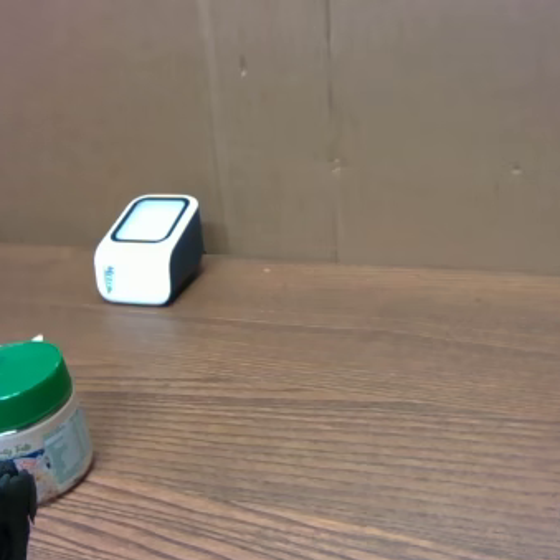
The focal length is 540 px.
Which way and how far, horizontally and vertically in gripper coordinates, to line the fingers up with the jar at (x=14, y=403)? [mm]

Left: 167 millimetres / down: 109 millimetres

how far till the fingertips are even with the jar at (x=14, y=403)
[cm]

17 centimetres

